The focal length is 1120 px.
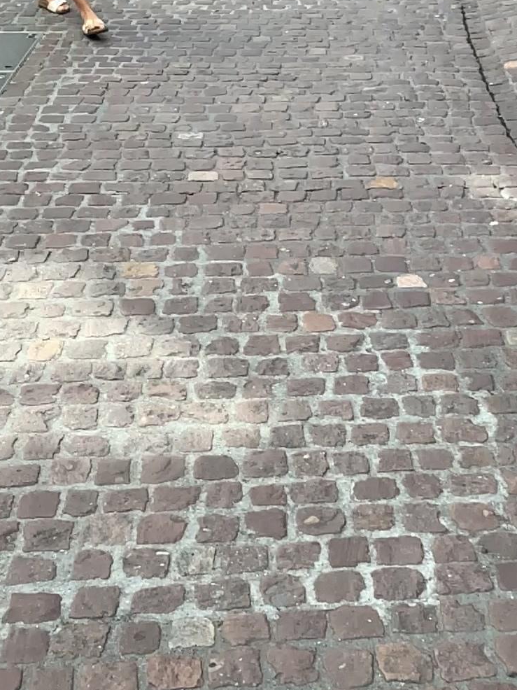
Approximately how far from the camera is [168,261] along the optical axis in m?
3.30

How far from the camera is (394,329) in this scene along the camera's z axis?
2.90 metres

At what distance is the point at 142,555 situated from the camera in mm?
2176

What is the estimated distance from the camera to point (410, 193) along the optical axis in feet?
12.1

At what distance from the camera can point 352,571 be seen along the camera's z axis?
2112mm

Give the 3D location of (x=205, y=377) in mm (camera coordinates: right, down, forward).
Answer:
(-129, 79, 2733)

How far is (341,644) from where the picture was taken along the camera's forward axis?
1.95 metres

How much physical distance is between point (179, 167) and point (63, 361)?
1322 millimetres

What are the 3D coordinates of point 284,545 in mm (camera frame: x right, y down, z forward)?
(50, 393, 2187)

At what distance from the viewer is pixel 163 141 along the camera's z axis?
4170 millimetres

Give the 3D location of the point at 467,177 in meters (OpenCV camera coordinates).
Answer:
(0.71, -0.57, 3.78)

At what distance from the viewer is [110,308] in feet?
10.0

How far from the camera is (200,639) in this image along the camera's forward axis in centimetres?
198
